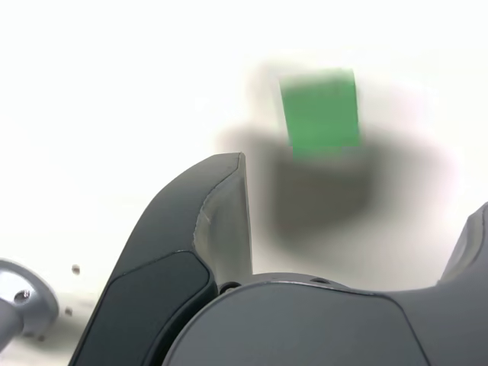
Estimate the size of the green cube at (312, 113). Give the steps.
Real span ≈ 4.0 cm
Opposite edges: (285, 118), (357, 106)
Span in pixels = √((357 − 285)² + (118 − 106)²) = 73 px
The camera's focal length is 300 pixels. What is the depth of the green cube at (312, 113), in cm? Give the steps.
Depth = focal length × real span ÷ span in pixels = 300 × 4.0 ÷ 73 = 16.4 cm
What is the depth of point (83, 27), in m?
0.20
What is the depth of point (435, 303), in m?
0.06
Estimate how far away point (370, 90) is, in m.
0.20
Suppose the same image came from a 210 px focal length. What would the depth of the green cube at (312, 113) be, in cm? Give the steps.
Depth = focal length × real span ÷ span in pixels = 210 × 4.0 ÷ 73 = 11.5 cm
